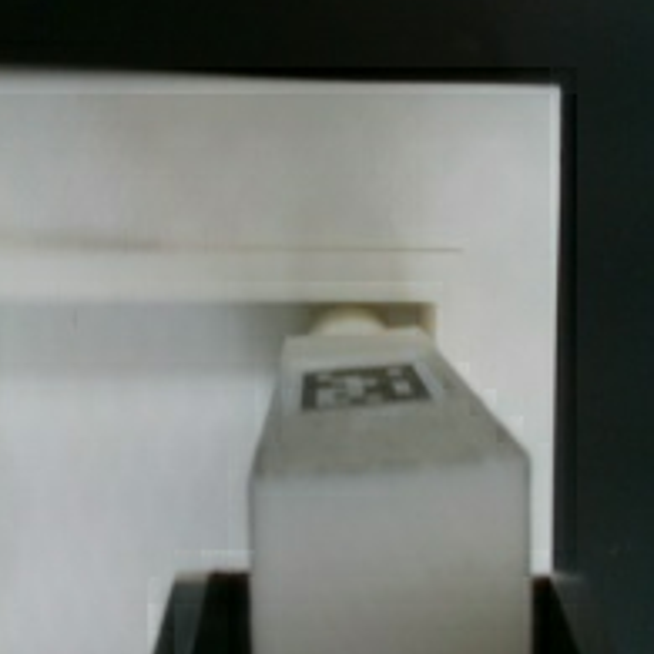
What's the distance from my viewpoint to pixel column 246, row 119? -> 115 millimetres or so.
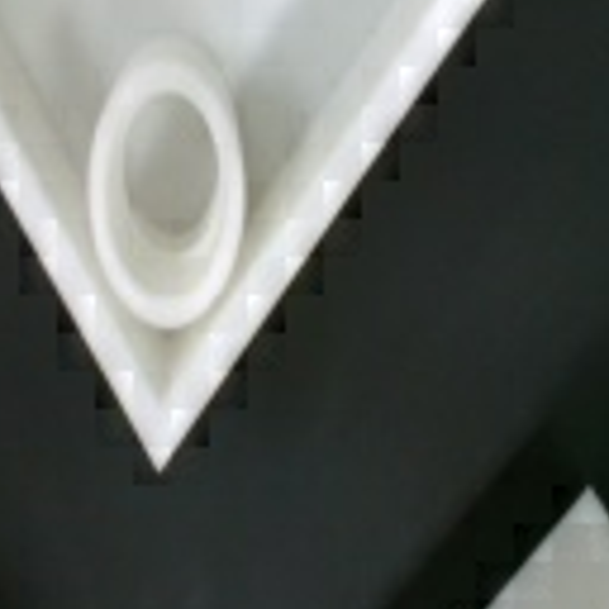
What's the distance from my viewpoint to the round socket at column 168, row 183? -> 183 millimetres or so.
